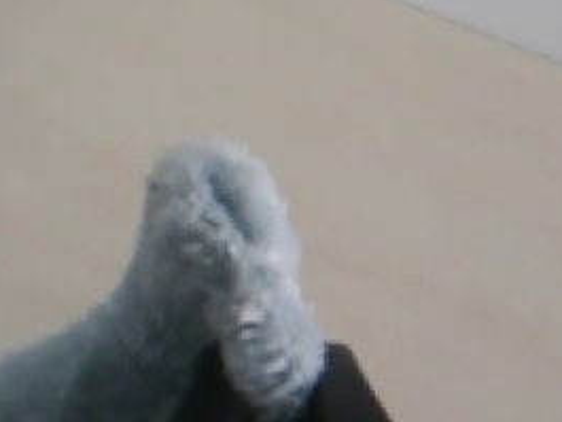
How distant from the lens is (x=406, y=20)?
2.249ft

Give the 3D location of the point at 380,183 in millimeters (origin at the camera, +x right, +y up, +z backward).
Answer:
(54, 15, -565)

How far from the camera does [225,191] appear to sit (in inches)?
4.59

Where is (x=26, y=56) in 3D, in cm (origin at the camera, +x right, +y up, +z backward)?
(-13.9, 8.5, -56.8)

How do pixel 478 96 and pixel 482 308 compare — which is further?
pixel 478 96

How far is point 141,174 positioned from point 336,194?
0.103m

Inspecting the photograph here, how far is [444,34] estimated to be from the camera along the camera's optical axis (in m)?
0.684

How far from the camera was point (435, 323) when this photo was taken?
1.655ft

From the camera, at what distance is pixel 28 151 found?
0.518m

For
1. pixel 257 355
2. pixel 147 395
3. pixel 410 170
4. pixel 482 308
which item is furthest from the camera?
pixel 410 170

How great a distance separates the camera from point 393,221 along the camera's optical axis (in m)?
0.546

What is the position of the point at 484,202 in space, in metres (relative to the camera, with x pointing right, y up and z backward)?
(0.112, 0.005, -0.574)

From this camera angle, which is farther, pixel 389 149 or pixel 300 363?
pixel 389 149

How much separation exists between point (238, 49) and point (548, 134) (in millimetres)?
194

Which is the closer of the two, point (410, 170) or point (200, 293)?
point (200, 293)

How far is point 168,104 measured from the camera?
1.866 feet

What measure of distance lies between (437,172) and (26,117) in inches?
8.87

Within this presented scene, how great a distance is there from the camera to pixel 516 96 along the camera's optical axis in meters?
0.653

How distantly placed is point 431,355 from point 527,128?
0.658ft

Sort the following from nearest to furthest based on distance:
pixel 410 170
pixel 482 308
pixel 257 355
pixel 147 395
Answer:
pixel 257 355, pixel 147 395, pixel 482 308, pixel 410 170

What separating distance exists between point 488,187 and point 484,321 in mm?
99

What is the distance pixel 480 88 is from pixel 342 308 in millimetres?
220

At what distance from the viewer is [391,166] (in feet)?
1.892
